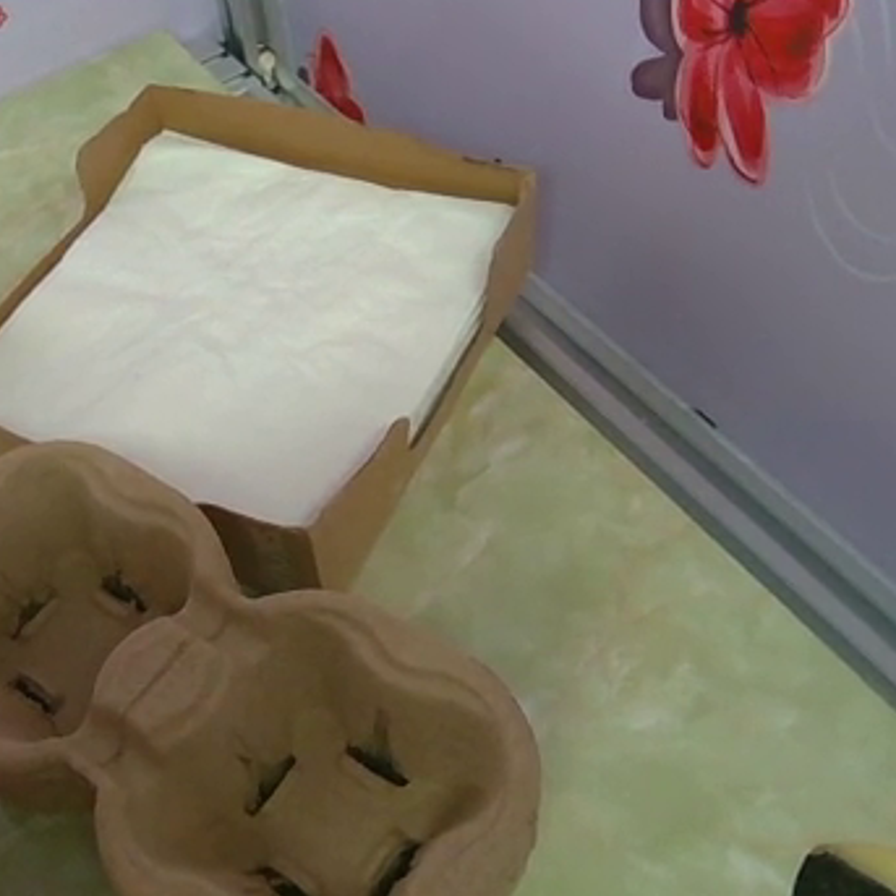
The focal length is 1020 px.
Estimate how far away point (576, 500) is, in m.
0.40
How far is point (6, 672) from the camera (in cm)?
34.5
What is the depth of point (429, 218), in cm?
45.4
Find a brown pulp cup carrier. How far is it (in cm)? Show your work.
Position in the image: (306, 777)
Opposite edges: (103, 851), (320, 591)
Span in the image = √((320 − 103)² + (851 − 591)²) = 339 px
Real span ≈ 9.3 cm
Distance = focal length × real span ÷ span in the image = 1020 × 9.3 ÷ 339 = 28.0 cm
